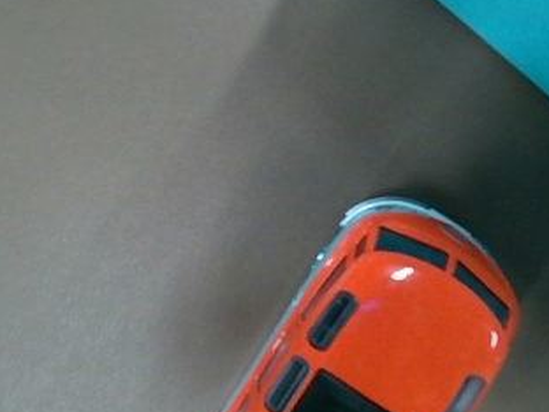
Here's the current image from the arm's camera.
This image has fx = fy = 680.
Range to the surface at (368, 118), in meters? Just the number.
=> 0.200
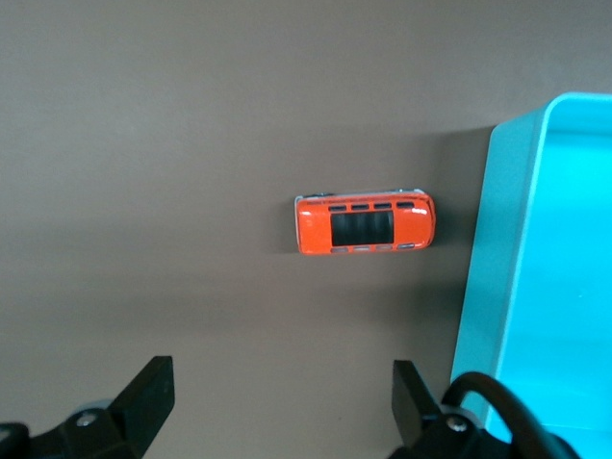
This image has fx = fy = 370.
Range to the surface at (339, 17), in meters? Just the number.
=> 0.320
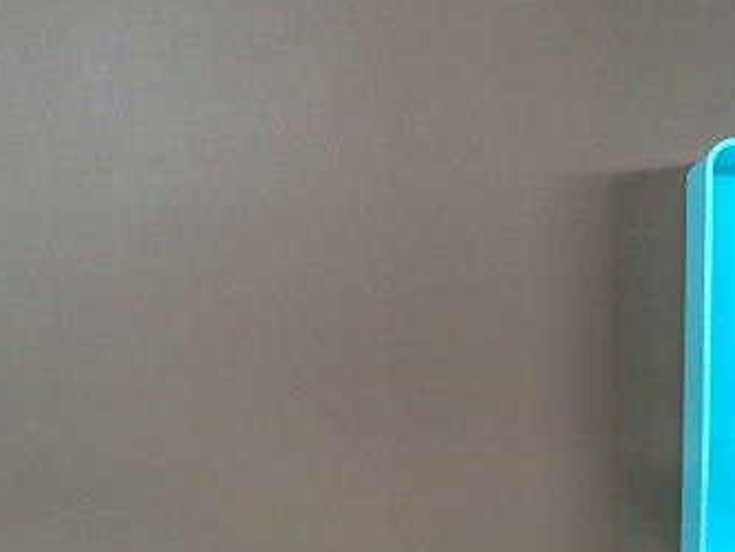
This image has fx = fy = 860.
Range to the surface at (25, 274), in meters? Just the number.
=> 0.633
